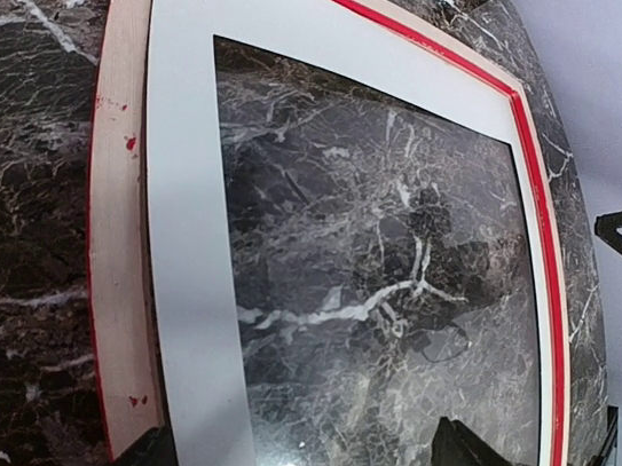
Distance from camera: which is greater, point <537, 18> or point <197, 36>? Use a full sentence. As for point <537, 18> and point <197, 36>, the farther away is point <537, 18>.
Hey, which is nearer the camera, point <96, 136> or point <601, 156>? Use a full sentence. Between point <96, 136> and point <601, 156>, the lens is nearest to point <96, 136>.
i need the depth for point <280, 218>
Use cm. Use a full sentence. Looking through the camera, point <280, 218> is about 15.7 centimeters away.
Guess how far point <173, 363> is from the lens. Use cm. Use a full sentence. The camera is separated from point <173, 363> by 11.1 centimeters.
